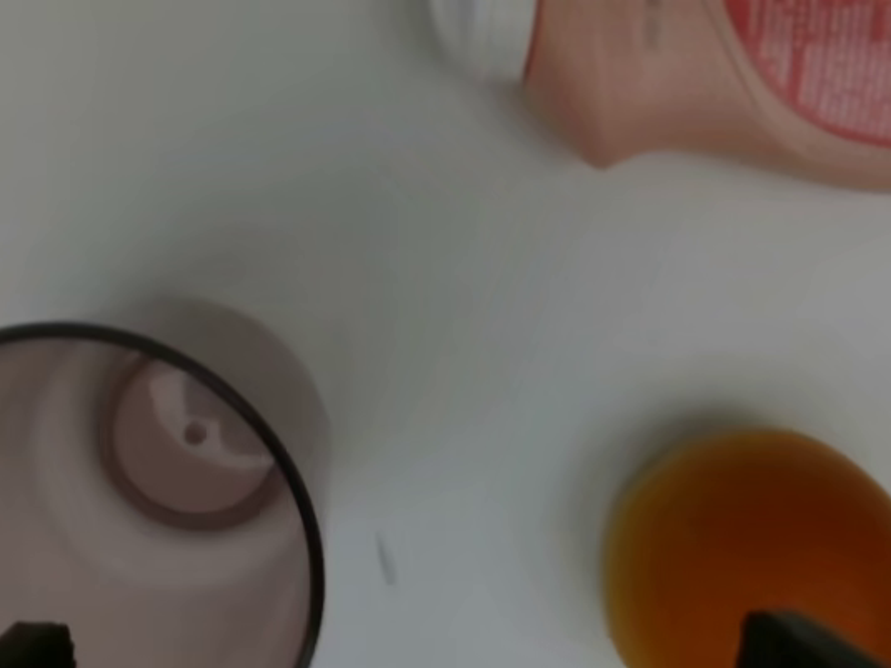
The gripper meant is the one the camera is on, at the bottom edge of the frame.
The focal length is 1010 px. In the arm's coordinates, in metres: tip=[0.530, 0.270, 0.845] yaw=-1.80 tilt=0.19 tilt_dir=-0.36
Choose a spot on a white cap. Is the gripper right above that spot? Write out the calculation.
White cap: pixel (487, 32)
Going straight down, the gripper lands at: (374, 420)
Error right in the picture ~ 0.022 m
Error up in the picture ~ 0.084 m
Picture right, in the arm's axes = (cos(yaw), sin(yaw)) = (cos(-1.80), sin(-1.80)) = (-0.227, -0.974)
Picture up, in the arm's axes = (-sin(yaw), cos(yaw)) = (0.974, -0.227)
Move = error right * picture right + error up * picture up = 0.022 * (-0.227, -0.974) + 0.084 * (0.974, -0.227) = (0.077, -0.040) m
New position = tip + move = (0.530, 0.270) + (0.077, -0.040) = (0.607, 0.230) m
Length of the move = sqrt(0.077**2 + (-0.040)**2) = 0.087 m
Lined up (within 0.02 m)? 0.087 >= 0.02, so no
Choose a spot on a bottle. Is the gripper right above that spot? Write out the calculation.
Bottle: pixel (778, 82)
Going straight down, the gripper lands at: (374, 420)
Error right in the picture ~ 0.077 m
Error up in the picture ~ 0.073 m
Picture right, in the arm's axes = (cos(yaw), sin(yaw)) = (cos(-1.80), sin(-1.80)) = (-0.227, -0.974)
Picture up, in the arm's axes = (-sin(yaw), cos(yaw)) = (0.974, -0.227)
Move = error right * picture right + error up * picture up = 0.077 * (-0.227, -0.974) + 0.073 * (0.974, -0.227) = (0.054, -0.092) m
New position = tip + move = (0.530, 0.270) + (0.054, -0.092) = (0.584, 0.178) m
Length of the move = sqrt(0.054**2 + (-0.092)**2) = 0.107 m
Lined up (within 0.02 m)? 0.107 >= 0.02, so no
